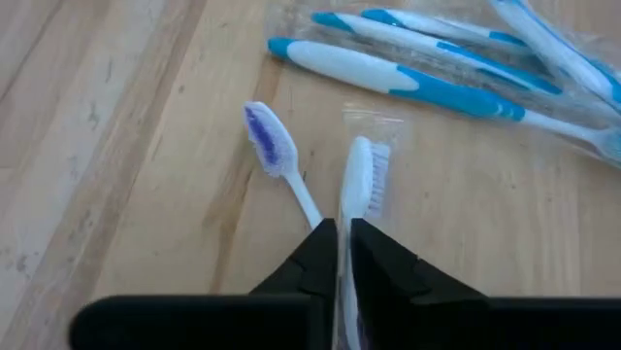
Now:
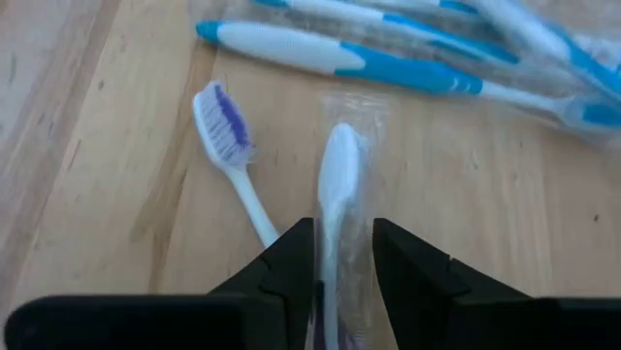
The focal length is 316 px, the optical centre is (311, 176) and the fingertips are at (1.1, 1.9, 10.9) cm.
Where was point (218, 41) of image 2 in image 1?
[287, 56]
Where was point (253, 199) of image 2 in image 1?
[310, 199]
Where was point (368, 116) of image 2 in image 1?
[414, 133]
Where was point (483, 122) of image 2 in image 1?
[524, 147]
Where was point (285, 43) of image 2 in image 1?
[347, 63]
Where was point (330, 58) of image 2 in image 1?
[386, 79]
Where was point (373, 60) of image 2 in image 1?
[425, 84]
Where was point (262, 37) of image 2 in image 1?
[326, 56]
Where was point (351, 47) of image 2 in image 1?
[406, 70]
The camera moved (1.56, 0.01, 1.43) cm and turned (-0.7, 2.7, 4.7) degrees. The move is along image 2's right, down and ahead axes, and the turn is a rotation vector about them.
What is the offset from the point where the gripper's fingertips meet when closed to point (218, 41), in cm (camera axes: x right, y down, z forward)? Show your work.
Same point in image 1: (287, 56)
Lens distortion: small
With the camera's turn undone = (287, 56) rotated by (0.7, -2.7, -4.7) degrees = (262, 54)
Shift in x = 262 - 218 = 44 px
Pixels from centre = 262 - 311 = -49 px
Depth = (focal length · move right - pixels from centre · move ahead) / shift = (316 · 1.56 - (-49) · 1.43) / 44 = (492.96 - (-70.07)) / 44 = 563.03 / 44 = 12.8 cm
Right of the camera = (x - centre x) · depth / focal length = (218 - 311) · 12.8 / 316 = -3.8 cm
Down from the camera = (y - centre y) · depth / focal length = (41 - 176) · 12.8 / 316 = -5.5 cm
From the fingertips = (right, down, depth) - fingertips = (-3.8, -5.5, 12.8) - (1.1, 1.9, 10.9) = (-4.9, -7.4, 1.9) cm
Would closing now pinch that exact spot? no
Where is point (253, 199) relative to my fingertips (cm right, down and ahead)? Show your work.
Same point in image 1: (310, 199)
Lens distortion: small
With the camera's turn undone = (310, 199) rotated by (0.7, -2.7, -4.7) degrees = (297, 196)
Shift in x = 297 - 253 = 44 px
Pixels from centre = 297 - 311 = -14 px
Depth = (focal length · move right - pixels from centre · move ahead) / shift = (316 · 1.56 - (-14) · 1.43) / 44 = (492.96 - (-20.02)) / 44 = 512.98 / 44 = 11.7 cm
Right of the camera = (x - centre x) · depth / focal length = (253 - 311) · 11.7 / 316 = -2.1 cm
Down from the camera = (y - centre y) · depth / focal length = (199 - 176) · 11.7 / 316 = 0.9 cm
From the fingertips = (right, down, depth) - fingertips = (-2.1, 0.9, 11.7) - (1.1, 1.9, 10.9) = (-3.2, -1.0, 0.8) cm
Would closing now pinch that exact spot? maybe
